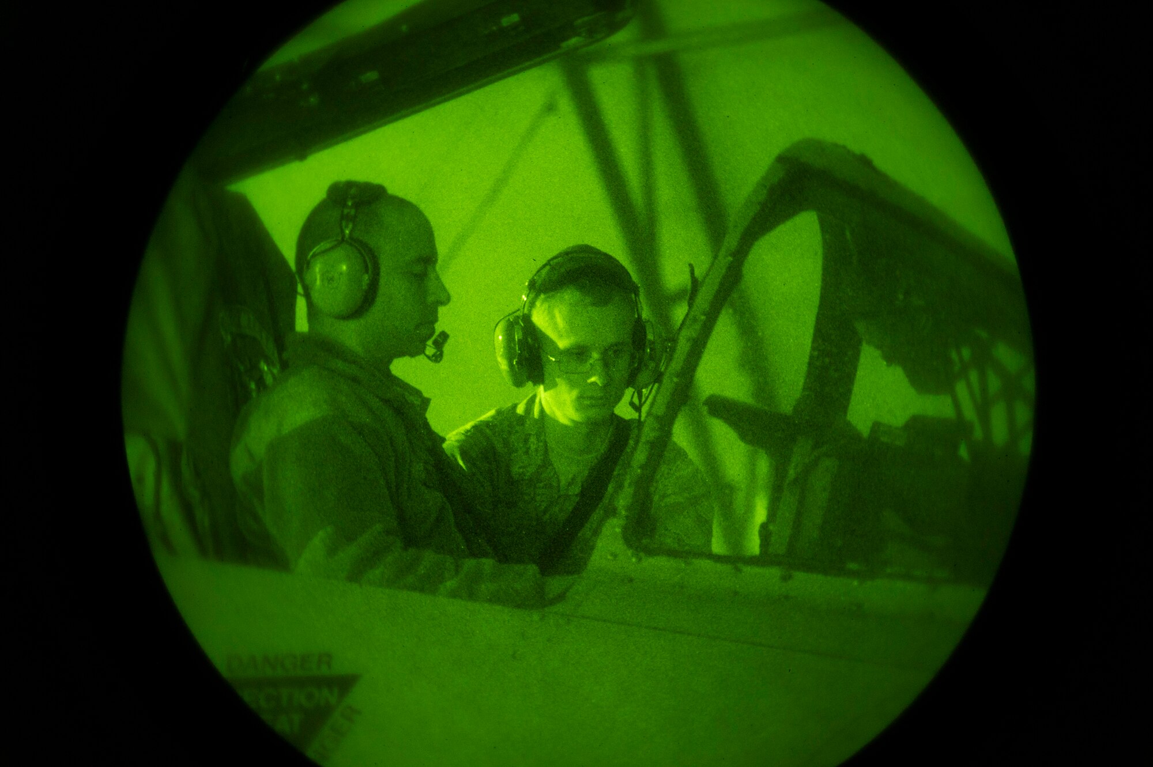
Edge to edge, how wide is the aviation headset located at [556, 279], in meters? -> 0.21
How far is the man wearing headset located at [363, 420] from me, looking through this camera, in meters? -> 1.59
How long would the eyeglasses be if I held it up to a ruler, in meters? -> 0.12
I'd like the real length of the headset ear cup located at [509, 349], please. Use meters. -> 0.10
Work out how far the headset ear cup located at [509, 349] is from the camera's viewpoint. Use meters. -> 1.60
